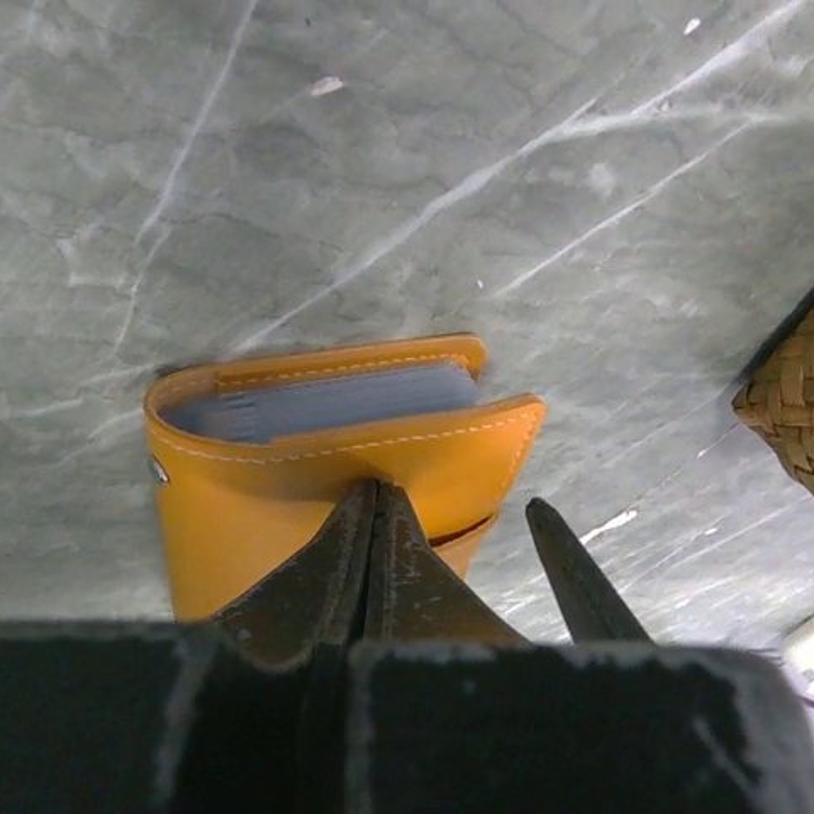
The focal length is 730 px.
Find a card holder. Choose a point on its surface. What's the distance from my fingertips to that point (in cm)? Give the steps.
Where the fingertips would meet: at (380, 497), depth ≈ 14.9 cm
Card holder: at (245, 501), depth ≈ 13.8 cm
Ahead = object depth - fingertip depth = 13.8 - 14.9 = -1.1 cm
Right of the fingertips ≈ -2.5 cm
Down from the fingertips ≈ -0.1 cm
Straight-line distance = sqrt(ahead^2 + right^2 + down^2) = sqrt((-1.1)^2 + (-2.5)^2 + (-0.1)^2) = 2.7 cm
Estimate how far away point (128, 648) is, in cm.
3.4
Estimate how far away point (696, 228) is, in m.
0.16
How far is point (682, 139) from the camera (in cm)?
13.9
